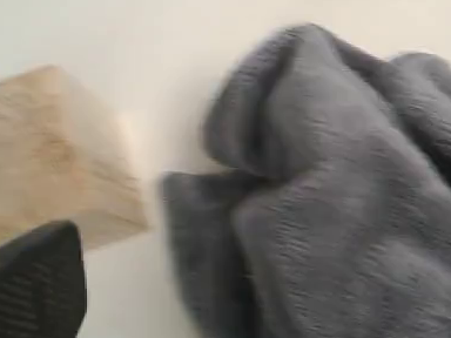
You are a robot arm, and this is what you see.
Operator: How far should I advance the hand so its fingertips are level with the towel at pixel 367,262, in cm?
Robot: 10.6
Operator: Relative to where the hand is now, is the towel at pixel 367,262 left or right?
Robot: right
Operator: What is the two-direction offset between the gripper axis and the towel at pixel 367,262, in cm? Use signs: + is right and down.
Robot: 2.2, 6.1
